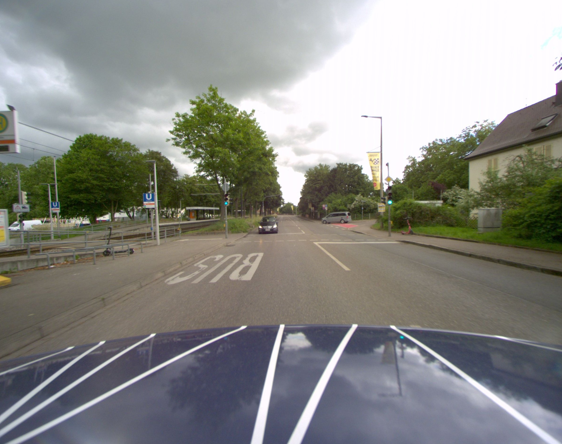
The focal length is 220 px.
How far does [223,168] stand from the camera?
1956cm

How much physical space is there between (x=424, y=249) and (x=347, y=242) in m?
4.03

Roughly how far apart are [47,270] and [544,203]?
732 inches

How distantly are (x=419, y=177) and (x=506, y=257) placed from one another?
68.0 meters

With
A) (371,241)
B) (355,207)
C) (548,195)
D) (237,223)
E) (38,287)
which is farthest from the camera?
(355,207)

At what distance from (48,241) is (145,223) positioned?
40.5 ft

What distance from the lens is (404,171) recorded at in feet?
237

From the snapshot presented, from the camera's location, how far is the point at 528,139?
1829cm

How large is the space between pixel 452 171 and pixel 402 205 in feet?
145

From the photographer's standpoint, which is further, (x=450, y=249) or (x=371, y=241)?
(x=371, y=241)

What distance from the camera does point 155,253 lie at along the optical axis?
10.3m

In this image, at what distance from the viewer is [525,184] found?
12.3 metres

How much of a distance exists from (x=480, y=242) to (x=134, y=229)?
3045cm

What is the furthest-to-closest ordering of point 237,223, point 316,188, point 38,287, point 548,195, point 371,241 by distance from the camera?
point 316,188 > point 237,223 > point 371,241 > point 548,195 > point 38,287

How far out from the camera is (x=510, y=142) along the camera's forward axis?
20.1 meters

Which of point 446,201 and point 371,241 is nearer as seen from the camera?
point 371,241

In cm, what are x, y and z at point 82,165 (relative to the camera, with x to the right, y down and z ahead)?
(-2173, -618, 2367)

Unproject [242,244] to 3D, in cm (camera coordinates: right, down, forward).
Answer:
(-229, 137, 1299)

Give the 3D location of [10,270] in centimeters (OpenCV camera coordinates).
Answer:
(-808, 143, 654)

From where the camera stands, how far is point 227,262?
8103mm

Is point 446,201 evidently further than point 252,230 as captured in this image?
Yes

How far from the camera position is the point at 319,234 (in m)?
18.8

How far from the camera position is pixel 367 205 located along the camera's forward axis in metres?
39.0
